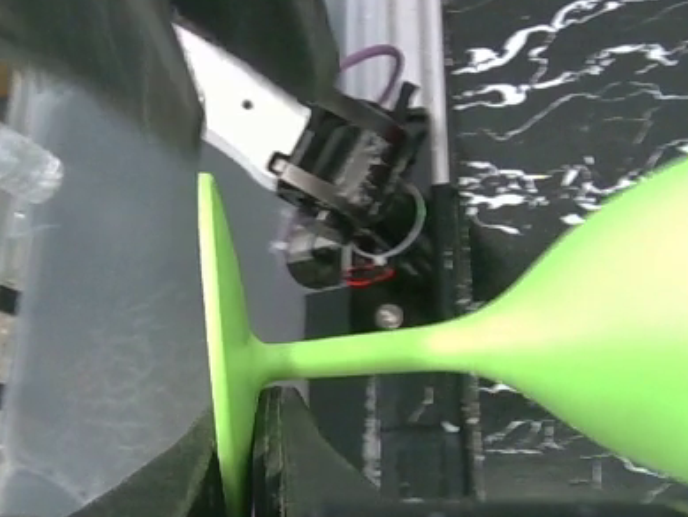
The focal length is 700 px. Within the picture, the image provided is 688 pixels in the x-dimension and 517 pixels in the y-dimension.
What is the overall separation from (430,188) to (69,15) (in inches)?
17.13

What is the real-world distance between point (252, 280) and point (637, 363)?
500mm

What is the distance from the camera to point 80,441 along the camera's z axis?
2.102 feet

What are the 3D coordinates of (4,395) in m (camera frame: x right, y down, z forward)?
(-0.367, 0.147, 0.715)

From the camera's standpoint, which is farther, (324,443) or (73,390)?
(73,390)

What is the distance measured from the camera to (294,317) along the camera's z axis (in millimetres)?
571

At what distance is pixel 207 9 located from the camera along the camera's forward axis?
0.534 feet

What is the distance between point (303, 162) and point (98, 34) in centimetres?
30.0

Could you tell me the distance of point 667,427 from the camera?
0.418 feet

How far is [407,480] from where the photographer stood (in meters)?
0.48

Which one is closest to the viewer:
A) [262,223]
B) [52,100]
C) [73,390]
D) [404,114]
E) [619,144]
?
[619,144]

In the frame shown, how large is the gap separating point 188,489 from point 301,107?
1.214 feet

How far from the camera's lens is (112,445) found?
61.9cm

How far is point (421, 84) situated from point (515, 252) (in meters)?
0.18

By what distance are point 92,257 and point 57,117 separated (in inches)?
9.05

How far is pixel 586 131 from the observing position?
512 millimetres

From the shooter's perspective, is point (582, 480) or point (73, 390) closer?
point (582, 480)

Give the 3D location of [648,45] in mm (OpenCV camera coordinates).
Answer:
(211, -147, 513)

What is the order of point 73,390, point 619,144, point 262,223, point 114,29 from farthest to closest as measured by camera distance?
point 73,390 > point 262,223 > point 619,144 > point 114,29

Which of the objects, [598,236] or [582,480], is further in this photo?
[582,480]

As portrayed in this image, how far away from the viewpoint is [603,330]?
128 mm

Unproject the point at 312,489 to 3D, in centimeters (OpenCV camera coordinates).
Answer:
(-0.4, 2.9, 8.5)

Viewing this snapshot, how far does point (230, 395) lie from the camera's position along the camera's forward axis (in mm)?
109
